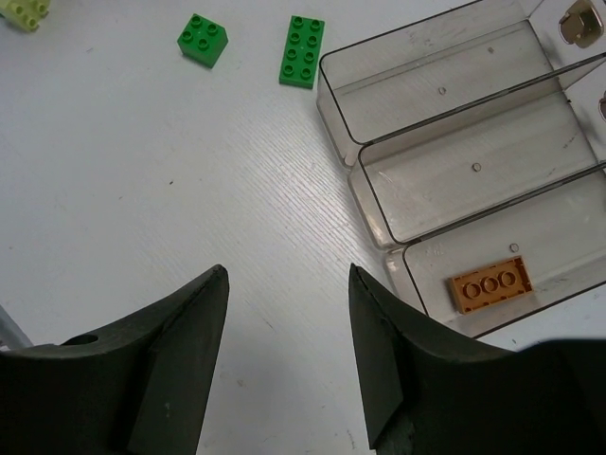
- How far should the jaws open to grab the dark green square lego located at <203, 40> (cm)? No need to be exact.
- about 4 centimetres
